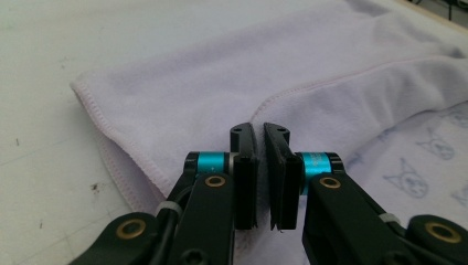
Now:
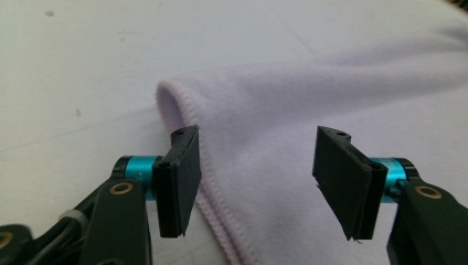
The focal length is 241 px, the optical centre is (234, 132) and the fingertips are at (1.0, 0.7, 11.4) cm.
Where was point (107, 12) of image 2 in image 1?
[48, 42]
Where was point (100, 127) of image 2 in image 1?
[41, 153]
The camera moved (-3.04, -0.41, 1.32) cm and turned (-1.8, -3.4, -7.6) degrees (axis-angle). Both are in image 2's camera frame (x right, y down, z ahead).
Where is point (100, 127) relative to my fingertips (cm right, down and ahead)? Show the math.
In image 1: (41, 153)
Lens distortion: small
Corrected for the turn = (41, 153) rotated by (1.8, 3.4, 7.6) degrees = (63, 121)
Parallax in x = 63 - 100 = -37 px
Pixels from centre = 63 - 234 = -171 px
Depth = (focal length * move right - pixels from centre * move ahead) / parallax = (241 * (-3.04) - (-171) * 1.32) / (-37) = (-732.64 - (-225.72)) / (-37) = -506.92 / (-37) = 13.7 cm
Right of the camera = (x - centre x) * depth / focal length = (100 - 234) * 13.7 / 241 = -7.6 cm
Down from the camera = (y - centre y) * depth / focal length = (127 - 132) * 13.7 / 241 = -0.3 cm
From the fingertips = (right, down, depth) - fingertips = (-7.6, -0.3, 13.7) - (1.0, 0.7, 11.4) = (-8.6, -1.0, 2.3) cm
Would closing now pinch that exact spot? no
